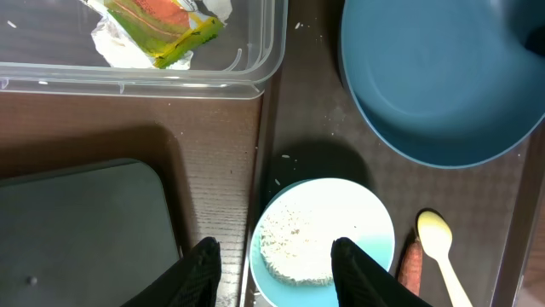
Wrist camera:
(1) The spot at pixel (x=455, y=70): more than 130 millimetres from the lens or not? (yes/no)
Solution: yes
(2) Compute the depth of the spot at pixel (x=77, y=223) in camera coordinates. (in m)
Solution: I'd say 0.230 metres.
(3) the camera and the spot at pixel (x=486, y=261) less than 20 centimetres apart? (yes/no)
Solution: no
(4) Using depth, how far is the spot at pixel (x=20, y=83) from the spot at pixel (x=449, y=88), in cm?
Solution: Roughly 36.9 centimetres.
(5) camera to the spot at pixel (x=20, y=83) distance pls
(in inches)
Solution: It's roughly 8.4 inches from the lens.
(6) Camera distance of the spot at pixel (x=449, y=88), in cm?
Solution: Roughly 26.3 centimetres from the viewpoint.
